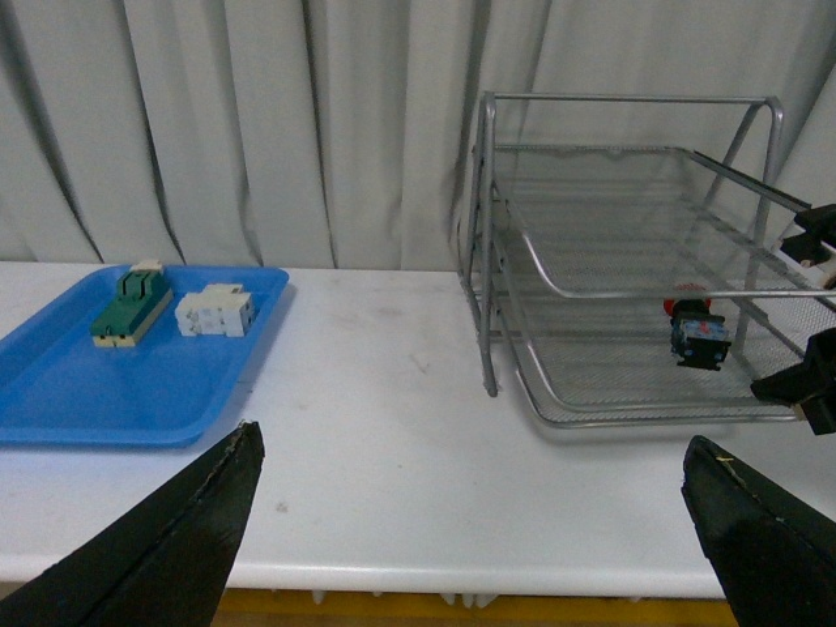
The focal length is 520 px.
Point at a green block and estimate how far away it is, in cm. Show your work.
Position in the image: (129, 305)
Edges: (101, 346), (161, 270)
Size in pixels = √((161 − 101)² + (346 − 270)²) = 97 px
Real size ≈ 11.6 cm
Distance from the camera = focal length × real size / size in pixels = 520 × 11.6 / 97 = 62.2 cm
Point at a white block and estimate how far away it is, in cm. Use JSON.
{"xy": [214, 310], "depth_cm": 56.5}
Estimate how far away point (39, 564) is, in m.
0.354
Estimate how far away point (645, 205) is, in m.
0.683
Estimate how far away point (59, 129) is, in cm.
62.0
